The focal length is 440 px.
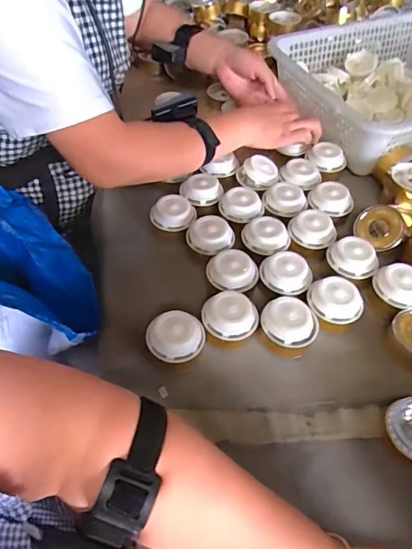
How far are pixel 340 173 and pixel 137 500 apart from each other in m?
0.643

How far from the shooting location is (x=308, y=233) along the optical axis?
0.633m

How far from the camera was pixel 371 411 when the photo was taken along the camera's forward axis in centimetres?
51.3

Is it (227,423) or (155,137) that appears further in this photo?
(155,137)

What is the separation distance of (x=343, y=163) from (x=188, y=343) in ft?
1.471

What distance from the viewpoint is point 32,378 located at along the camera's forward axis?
290 millimetres

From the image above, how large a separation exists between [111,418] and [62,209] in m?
0.510

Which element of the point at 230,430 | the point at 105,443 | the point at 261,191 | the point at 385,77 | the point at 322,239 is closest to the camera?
the point at 105,443

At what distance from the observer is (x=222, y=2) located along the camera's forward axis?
42.87 inches

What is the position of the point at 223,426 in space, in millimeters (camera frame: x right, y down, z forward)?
(18, 165, 491)

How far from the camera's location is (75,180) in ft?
2.314

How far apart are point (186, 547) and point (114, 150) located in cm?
42.8

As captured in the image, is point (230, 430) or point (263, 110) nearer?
point (230, 430)

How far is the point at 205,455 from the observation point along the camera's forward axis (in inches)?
12.38

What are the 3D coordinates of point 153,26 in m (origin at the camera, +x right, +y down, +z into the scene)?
(-0.111, -0.517, 0.896)

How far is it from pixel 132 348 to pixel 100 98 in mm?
307

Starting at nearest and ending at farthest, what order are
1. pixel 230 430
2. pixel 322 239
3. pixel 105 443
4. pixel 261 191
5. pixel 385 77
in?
pixel 105 443
pixel 230 430
pixel 322 239
pixel 261 191
pixel 385 77

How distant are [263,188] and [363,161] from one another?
0.188 meters

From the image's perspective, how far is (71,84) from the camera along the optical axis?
0.504m

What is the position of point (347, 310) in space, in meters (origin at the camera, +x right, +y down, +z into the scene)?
(0.173, 0.044, 0.550)

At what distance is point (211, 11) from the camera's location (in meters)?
1.023

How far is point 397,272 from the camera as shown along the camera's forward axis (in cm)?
58.2

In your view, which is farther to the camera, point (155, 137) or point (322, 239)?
point (322, 239)
